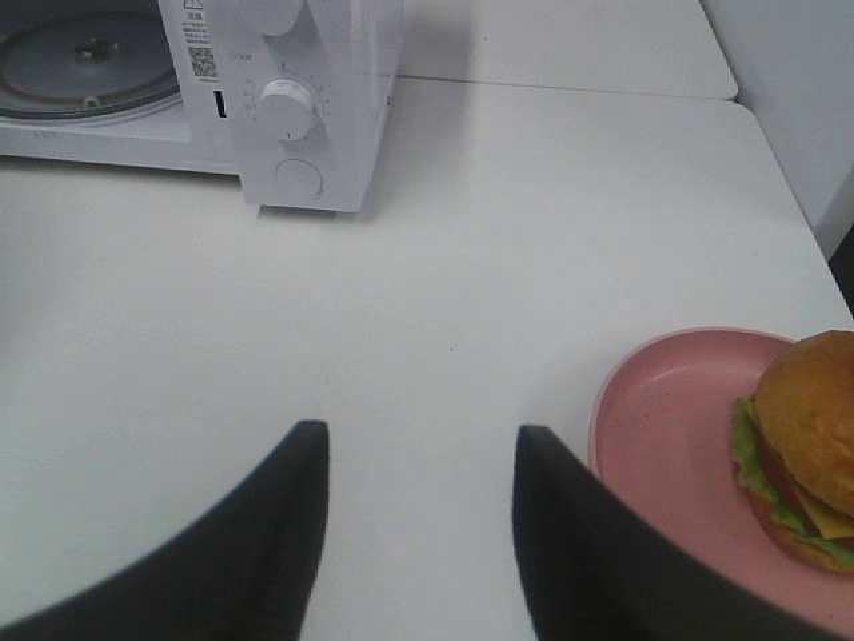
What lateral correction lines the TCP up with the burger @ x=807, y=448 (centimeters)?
right 16.7 cm
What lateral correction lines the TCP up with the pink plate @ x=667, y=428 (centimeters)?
right 13.9 cm
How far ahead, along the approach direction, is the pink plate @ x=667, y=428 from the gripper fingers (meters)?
0.239 m
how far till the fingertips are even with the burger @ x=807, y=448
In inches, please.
6.2 in
